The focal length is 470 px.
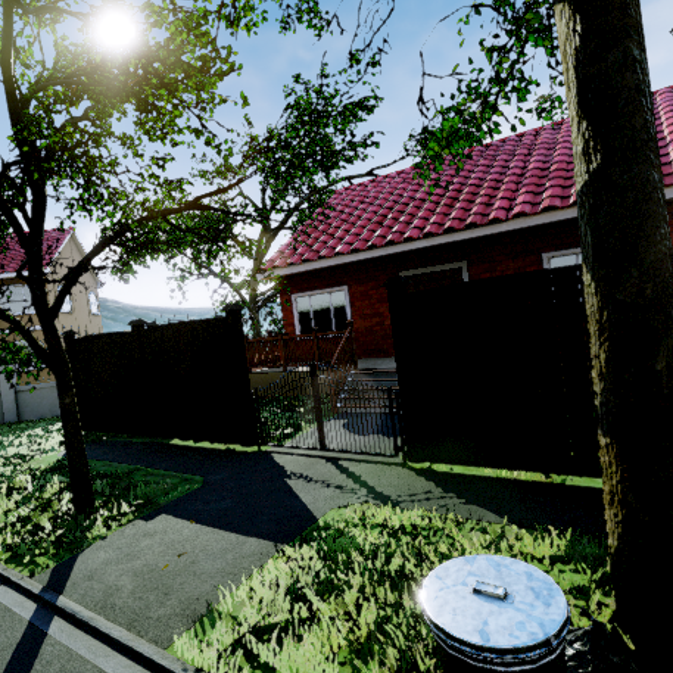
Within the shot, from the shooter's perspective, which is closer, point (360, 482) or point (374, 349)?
point (360, 482)

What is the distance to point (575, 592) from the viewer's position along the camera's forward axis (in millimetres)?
3821

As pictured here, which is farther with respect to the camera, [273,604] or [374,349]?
[374,349]

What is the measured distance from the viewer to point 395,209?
1356 centimetres

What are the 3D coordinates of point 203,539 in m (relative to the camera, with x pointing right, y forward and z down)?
(-1.51, 5.24, 2.28)

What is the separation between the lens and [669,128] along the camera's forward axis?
10811mm

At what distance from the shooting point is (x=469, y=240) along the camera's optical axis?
38.0 feet

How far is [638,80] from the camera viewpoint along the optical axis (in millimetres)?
2939

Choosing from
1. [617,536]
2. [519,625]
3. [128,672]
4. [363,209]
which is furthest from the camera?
[363,209]

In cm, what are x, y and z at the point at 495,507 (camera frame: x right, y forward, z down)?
(168, 532, 184)

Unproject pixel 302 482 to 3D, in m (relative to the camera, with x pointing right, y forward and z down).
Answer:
(-0.51, 6.62, 2.03)

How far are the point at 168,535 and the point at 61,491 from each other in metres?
3.21

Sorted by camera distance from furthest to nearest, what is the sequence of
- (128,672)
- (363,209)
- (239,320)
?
(363,209) → (239,320) → (128,672)

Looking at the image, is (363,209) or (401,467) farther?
(363,209)

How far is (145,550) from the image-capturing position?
5167mm

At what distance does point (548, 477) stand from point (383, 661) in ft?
11.6

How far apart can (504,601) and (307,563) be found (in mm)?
2354

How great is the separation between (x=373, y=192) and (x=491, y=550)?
13.5 meters

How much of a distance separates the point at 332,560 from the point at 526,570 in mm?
2310

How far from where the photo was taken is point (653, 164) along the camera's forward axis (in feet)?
9.67

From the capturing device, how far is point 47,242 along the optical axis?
1033 inches

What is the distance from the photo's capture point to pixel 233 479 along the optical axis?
7.02 metres

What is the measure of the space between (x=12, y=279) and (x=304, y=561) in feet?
86.0
